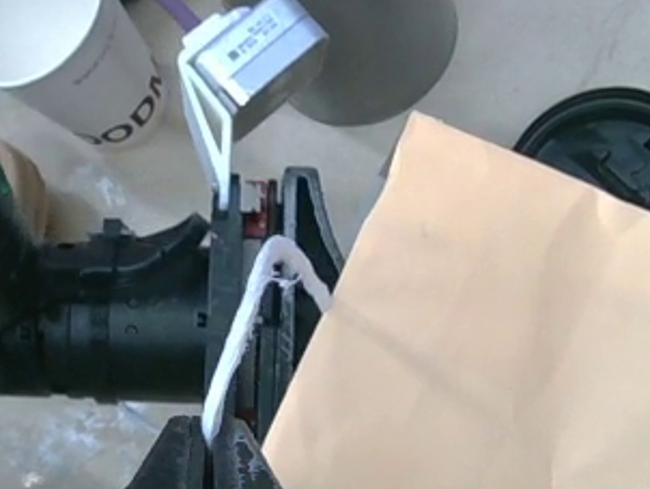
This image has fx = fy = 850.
Give the depth of point column 640, row 145 relative to the camera. (Unit: millimetres) No need to be exact.

432 mm

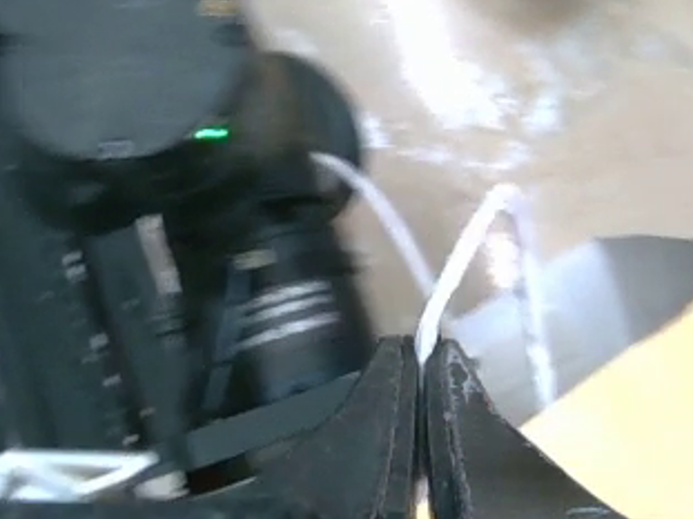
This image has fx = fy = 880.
Give the depth of point column 500, row 59 relative to the camera. (Unit: millimetres) No need to be exact.

509 mm

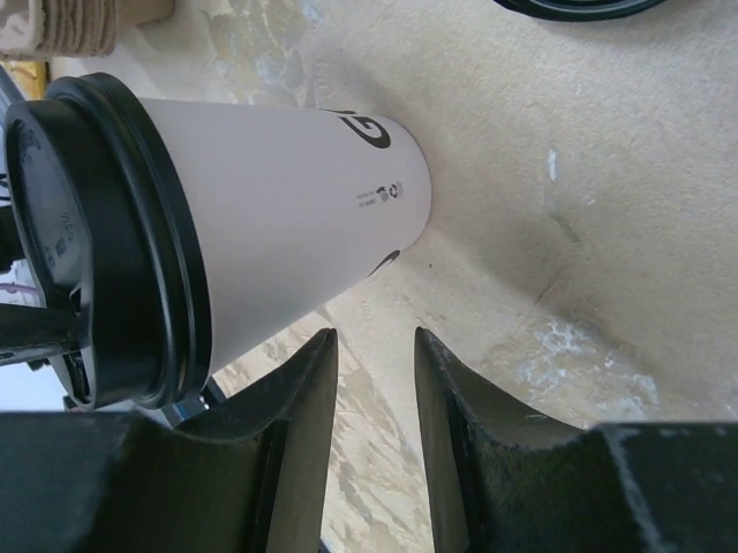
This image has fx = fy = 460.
Give the depth of point column 464, row 115 relative to the camera. (Unit: millimetres) No need to be exact.

161 mm

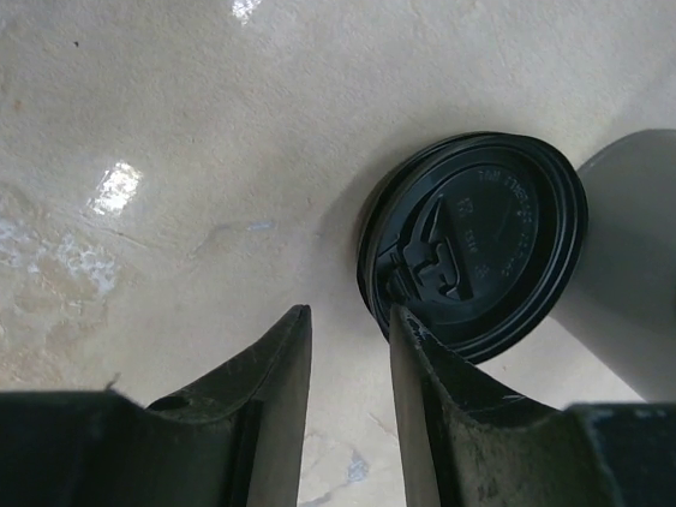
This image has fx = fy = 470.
Give the depth of point column 665, row 139 relative to the camera. (Unit: millimetres) No need to be exact.

196 mm

